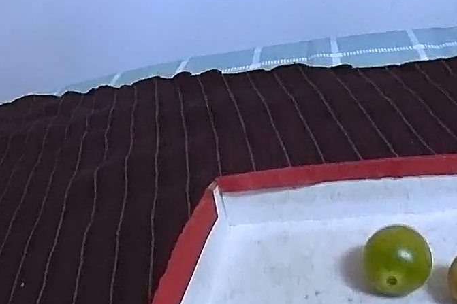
Tell me whether the red-rimmed white tray seen at (269,250) is left or right of the green round fruit seen at (398,262) in the image.
Answer:
left
in this photo, which way does the dark striped cloth seen at (16,262) have to slide to end up at the green round fruit seen at (398,262): right or left?
Answer:
right
If the gripper fingers can only open to 1 centimetre, is the green round fruit seen at (398,262) too wide to fit between them? Reply YES or NO.
Answer:
YES
